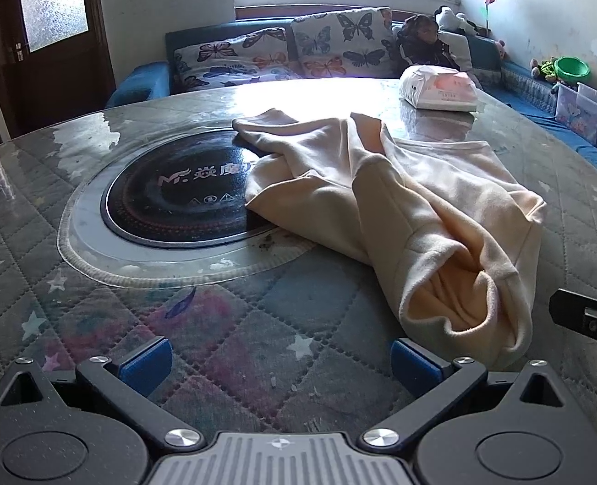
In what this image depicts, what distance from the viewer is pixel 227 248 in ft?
0.829

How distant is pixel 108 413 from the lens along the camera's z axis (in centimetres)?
6.8

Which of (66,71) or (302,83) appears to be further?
(66,71)

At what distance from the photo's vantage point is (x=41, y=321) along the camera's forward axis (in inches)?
7.51

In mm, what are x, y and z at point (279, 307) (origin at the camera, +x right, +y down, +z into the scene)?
(-12, 41, 209)

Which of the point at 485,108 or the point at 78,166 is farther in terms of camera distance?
the point at 485,108

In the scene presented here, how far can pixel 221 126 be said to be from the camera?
444 millimetres

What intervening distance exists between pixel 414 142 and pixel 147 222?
302 mm

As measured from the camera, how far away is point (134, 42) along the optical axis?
5.139ft

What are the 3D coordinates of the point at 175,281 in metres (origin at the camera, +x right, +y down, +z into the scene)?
(-0.085, 0.027, 0.225)

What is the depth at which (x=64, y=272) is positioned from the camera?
0.229m

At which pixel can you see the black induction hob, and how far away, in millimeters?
(175,201), 307 millimeters

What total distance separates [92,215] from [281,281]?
0.692 feet

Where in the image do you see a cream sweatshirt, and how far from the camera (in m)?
(395, 210), 0.213 m

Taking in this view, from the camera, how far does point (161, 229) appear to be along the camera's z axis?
0.902 ft

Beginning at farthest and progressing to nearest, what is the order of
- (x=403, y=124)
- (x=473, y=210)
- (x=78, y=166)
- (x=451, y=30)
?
(x=451, y=30), (x=403, y=124), (x=78, y=166), (x=473, y=210)

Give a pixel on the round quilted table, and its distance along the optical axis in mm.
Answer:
[51,302], 205 mm

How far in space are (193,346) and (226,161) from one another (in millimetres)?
233

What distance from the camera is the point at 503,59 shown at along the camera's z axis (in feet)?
6.577

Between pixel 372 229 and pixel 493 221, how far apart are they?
0.329ft
